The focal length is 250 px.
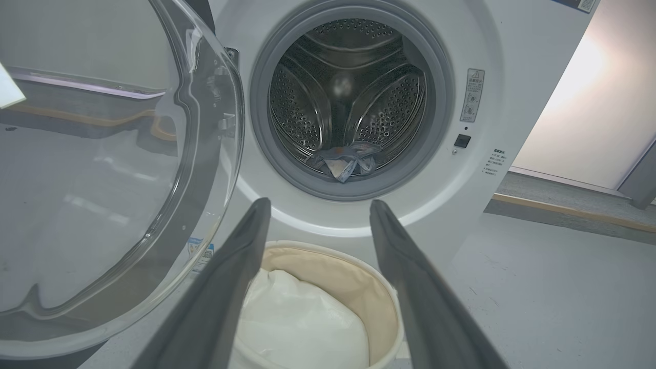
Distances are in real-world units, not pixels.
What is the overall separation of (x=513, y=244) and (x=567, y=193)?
58.8 centimetres

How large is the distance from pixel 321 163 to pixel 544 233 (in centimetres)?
121.7

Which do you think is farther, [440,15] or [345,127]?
[345,127]

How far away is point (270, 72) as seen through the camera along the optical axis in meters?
0.397

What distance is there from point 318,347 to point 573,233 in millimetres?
1420

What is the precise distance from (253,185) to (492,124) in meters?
0.444

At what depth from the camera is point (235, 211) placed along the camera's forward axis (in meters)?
0.516

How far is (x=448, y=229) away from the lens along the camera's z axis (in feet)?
1.705

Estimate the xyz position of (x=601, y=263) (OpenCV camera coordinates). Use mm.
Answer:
(1187, 368, 1024)

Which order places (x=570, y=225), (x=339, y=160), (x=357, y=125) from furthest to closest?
1. (x=570, y=225)
2. (x=357, y=125)
3. (x=339, y=160)

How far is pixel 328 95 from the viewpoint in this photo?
740 millimetres

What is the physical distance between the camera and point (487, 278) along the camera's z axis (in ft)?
2.787

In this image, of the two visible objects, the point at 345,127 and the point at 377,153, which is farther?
the point at 345,127

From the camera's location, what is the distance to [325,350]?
1.552ft

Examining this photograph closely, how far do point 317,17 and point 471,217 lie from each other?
1.493ft

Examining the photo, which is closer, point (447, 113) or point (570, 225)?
point (447, 113)

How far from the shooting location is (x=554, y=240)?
3.642 feet

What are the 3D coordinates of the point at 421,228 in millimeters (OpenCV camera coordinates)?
(197, 105, 522)

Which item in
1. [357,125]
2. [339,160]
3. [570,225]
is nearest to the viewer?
[339,160]

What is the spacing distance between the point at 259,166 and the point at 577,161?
1926 mm

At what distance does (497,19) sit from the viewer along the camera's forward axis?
33.5 centimetres

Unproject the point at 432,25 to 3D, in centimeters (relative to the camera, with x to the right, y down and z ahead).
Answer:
(15.5, -22.0, 35.9)

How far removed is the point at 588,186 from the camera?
1.453 metres
